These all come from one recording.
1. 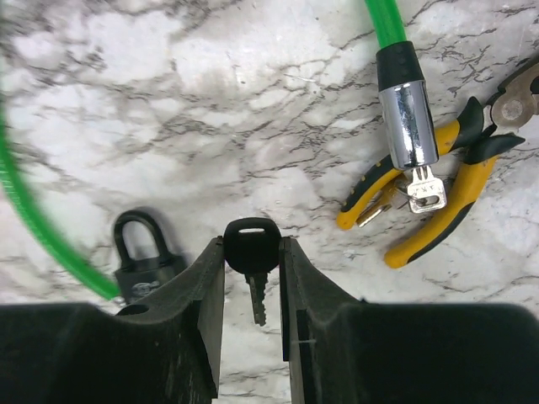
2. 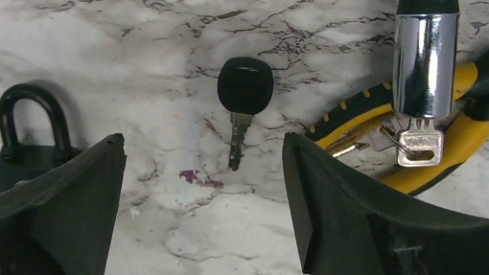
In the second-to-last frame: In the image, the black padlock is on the left.
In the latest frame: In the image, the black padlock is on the left.
